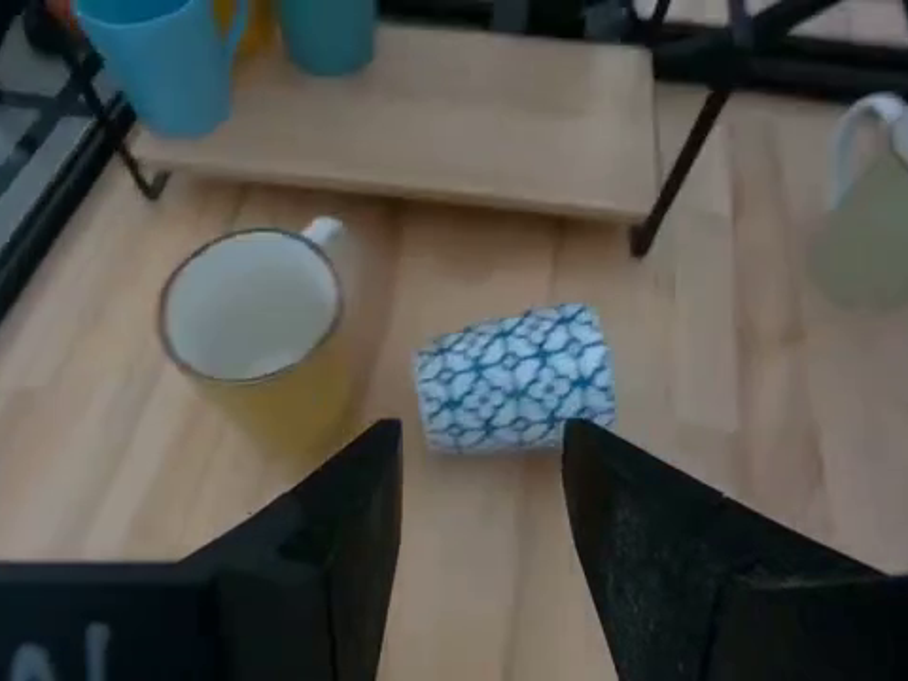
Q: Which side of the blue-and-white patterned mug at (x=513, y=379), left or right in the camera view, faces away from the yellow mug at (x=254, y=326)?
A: right
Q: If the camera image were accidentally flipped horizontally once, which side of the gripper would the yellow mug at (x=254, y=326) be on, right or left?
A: right
